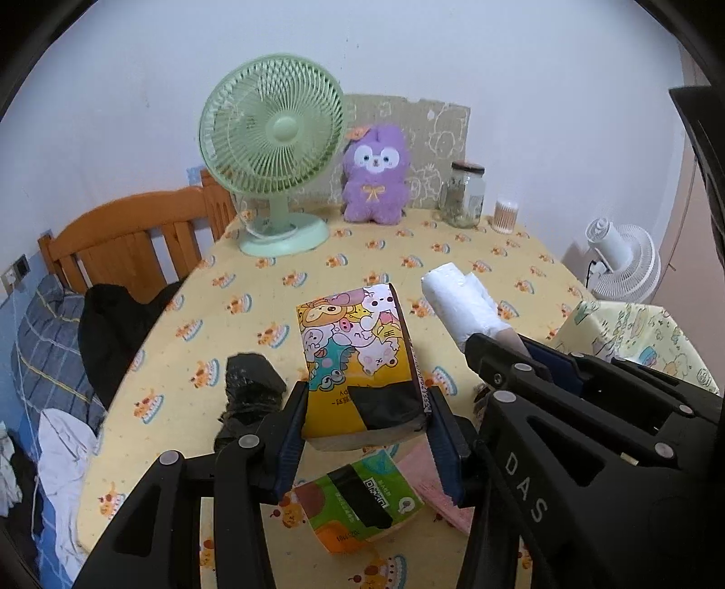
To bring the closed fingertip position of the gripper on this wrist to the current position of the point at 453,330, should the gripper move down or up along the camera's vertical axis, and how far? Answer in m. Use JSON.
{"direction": "up", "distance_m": 0.027}

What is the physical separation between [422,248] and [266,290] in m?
0.278

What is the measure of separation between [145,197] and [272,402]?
0.710 meters

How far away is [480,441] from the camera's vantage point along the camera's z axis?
0.068 meters

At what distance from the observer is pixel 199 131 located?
247mm

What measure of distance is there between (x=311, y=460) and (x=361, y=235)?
41.7 centimetres

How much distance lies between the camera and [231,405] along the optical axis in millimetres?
206

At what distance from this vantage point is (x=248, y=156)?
29.6 cm

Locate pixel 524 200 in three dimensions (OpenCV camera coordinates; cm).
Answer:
(44.5, -32.6, 64.3)

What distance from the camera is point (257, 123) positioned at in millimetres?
274

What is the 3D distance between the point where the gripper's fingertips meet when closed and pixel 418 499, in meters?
0.096

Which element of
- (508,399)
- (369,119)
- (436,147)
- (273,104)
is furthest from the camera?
(436,147)

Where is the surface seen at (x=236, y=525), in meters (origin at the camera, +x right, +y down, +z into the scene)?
(-0.028, 0.044, 0.042)

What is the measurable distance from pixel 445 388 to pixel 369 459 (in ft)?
0.361

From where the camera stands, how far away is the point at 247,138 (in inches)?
11.03

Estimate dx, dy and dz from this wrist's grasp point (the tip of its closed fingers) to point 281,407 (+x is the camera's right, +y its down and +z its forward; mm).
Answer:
(-74, 45, 98)

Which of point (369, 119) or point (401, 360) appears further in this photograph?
point (369, 119)

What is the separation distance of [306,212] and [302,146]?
0.273 meters

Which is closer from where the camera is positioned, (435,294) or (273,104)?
(435,294)

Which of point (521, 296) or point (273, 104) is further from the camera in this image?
point (521, 296)

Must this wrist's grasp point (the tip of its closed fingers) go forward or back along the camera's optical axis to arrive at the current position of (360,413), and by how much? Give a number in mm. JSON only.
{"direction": "back", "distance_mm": 34}

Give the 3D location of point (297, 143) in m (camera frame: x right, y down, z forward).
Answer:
(-0.092, -0.234, 0.316)

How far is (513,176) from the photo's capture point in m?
0.601

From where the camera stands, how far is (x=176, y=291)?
2.284 feet

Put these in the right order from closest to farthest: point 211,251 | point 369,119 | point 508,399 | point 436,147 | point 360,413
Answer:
point 508,399, point 360,413, point 211,251, point 369,119, point 436,147

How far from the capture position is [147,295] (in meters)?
0.700

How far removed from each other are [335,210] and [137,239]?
1.960 ft
